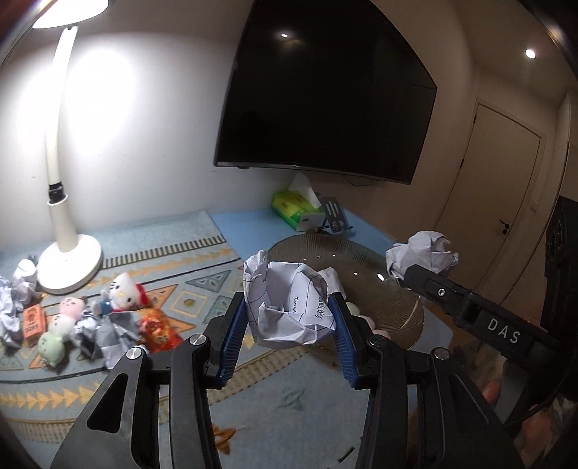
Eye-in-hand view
Between the point at (336, 71) and the point at (331, 313), what's closest to the camera?
the point at (331, 313)

Between the patterned mat at (188, 299) and the green tissue pack at (296, 211), what's closest to the camera?
the patterned mat

Between the dark wall screen at (325, 86) and the white cat plush at (124, 294), what's closest to the camera?
the white cat plush

Between the point at (169, 308) and the point at (215, 335), what's closest to the camera?
the point at (215, 335)

Between the point at (201, 134) and the point at (349, 393), what's closest to the camera?
the point at (349, 393)

Quick one: depth of the point at (184, 239)?
41.8 cm

dist the green tissue pack at (296, 211) to the white cat plush at (124, 294)?
42.5 cm

how far is the point at (336, 71) from the dark wall screen at (325, 86) in real life
5.3 cm

